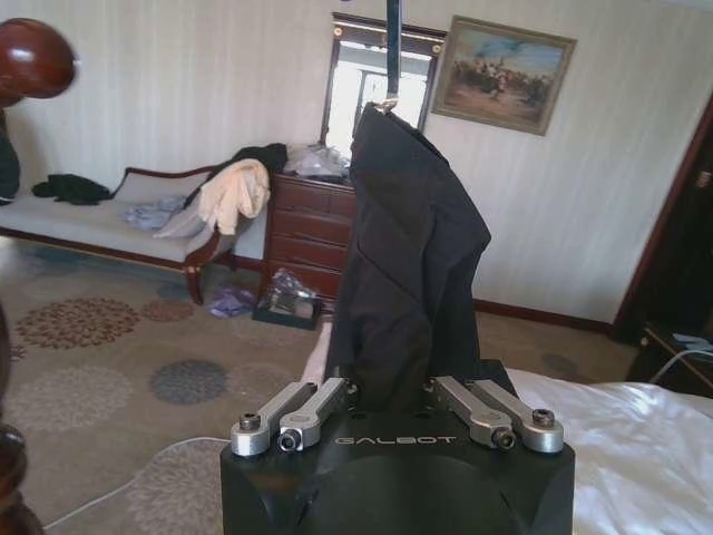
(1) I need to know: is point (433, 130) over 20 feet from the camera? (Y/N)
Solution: N.
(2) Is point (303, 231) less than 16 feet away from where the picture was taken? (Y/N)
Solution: Y.
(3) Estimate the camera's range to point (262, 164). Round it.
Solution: Around 9 feet.
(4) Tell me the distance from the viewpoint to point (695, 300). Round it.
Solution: Around 10 feet.
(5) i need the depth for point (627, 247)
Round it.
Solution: Around 11 feet.
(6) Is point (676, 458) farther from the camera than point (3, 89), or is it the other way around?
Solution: Point (676, 458).
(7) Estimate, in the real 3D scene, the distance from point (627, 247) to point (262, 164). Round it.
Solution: Around 9 feet.
